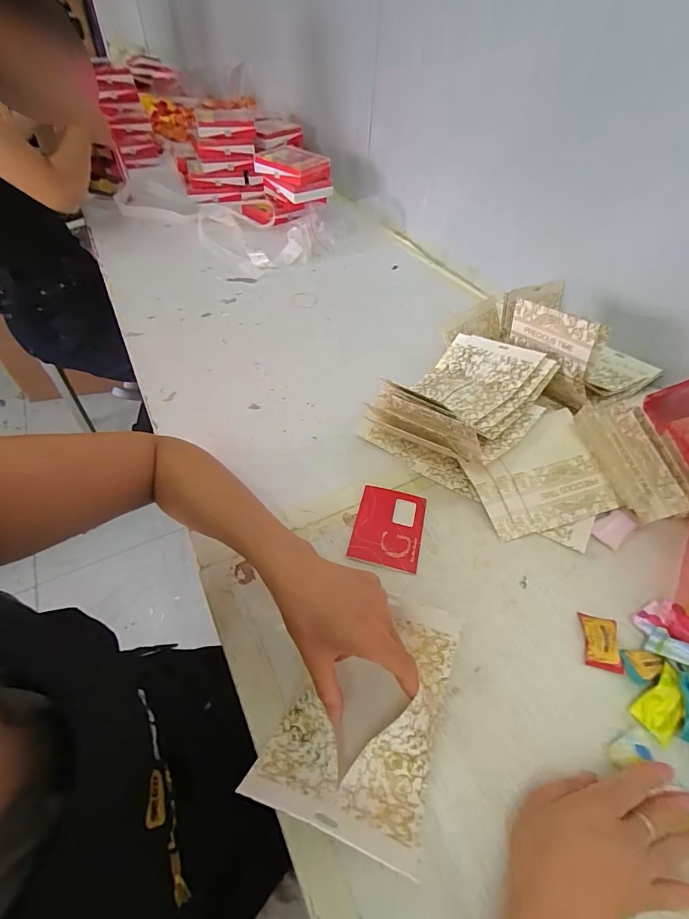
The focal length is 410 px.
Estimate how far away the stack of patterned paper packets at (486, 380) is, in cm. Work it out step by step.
Edge pixels: (451, 343), (534, 401)
Actual size ≈ 14.4 cm
Apparent size = √((534 − 451)² + (401 − 343)²) = 101 px
Depth = focal length × actual size ÷ apparent size = 410 × 14.4 ÷ 101 = 58.5 cm
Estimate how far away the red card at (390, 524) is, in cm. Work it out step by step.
Edge pixels: (397, 491), (379, 565)
Actual size ≈ 9.0 cm
Apparent size = √((397 − 379)² + (565 − 491)²) = 76 px
Depth = focal length × actual size ÷ apparent size = 410 × 9.0 ÷ 76 = 48.6 cm
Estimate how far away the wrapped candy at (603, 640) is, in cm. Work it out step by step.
Edge pixels: (578, 613), (622, 673)
Actual size ≈ 7.3 cm
Apparent size = √((622 − 578)² + (673 − 613)²) = 74 px
Depth = focal length × actual size ÷ apparent size = 410 × 7.3 ÷ 74 = 40.4 cm
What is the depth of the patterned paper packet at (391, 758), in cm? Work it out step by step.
Edge pixels: (441, 612), (327, 835)
Actual size ≈ 20.6 cm
Apparent size = √((441 − 327)² + (835 − 612)²) = 250 px
Depth = focal length × actual size ÷ apparent size = 410 × 20.6 ÷ 250 = 33.8 cm
